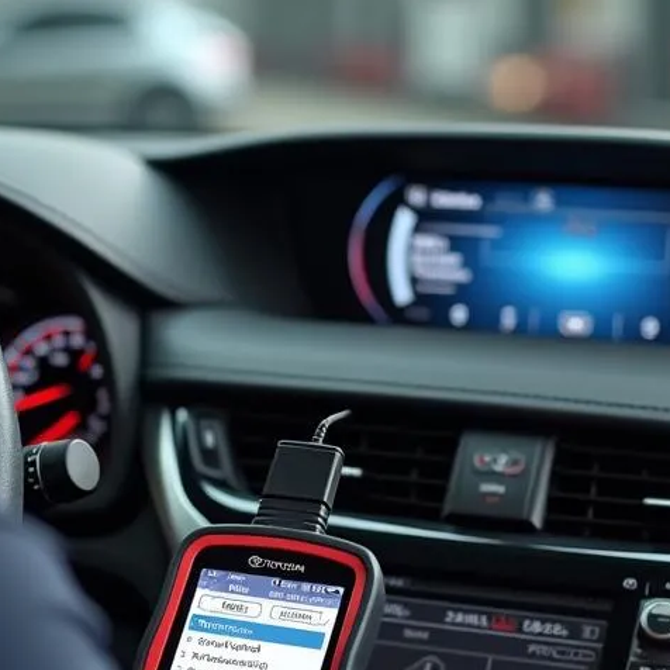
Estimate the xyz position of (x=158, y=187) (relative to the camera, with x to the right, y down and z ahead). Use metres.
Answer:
(-0.23, -0.19, 2.73)

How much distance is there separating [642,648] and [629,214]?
64 cm

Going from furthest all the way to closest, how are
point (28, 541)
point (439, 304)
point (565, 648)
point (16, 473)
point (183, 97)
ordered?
point (183, 97), point (439, 304), point (565, 648), point (16, 473), point (28, 541)

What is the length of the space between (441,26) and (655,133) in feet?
82.2

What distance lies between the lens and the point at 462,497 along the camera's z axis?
7.38ft

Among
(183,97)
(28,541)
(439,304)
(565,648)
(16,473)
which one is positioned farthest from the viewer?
(183,97)

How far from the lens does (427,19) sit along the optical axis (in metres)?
28.3

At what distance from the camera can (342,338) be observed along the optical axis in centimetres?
248

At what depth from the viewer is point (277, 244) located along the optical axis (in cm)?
281

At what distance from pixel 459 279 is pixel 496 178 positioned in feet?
0.44

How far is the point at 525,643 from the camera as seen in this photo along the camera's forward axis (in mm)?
2134

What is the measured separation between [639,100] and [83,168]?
19.0 m

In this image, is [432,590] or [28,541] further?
[432,590]

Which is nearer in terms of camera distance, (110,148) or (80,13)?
(110,148)

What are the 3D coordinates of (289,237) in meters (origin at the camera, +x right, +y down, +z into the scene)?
(-0.06, -0.13, 2.82)

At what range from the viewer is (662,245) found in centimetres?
250

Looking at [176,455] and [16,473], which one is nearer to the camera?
[16,473]

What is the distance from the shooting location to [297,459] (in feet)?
6.08

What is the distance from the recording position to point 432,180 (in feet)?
8.71

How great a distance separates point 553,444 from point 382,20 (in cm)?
3456

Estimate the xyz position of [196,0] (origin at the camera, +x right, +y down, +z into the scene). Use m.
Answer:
(-2.68, -6.45, 40.55)

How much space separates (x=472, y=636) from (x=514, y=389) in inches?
11.6

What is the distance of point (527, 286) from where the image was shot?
2.57 meters
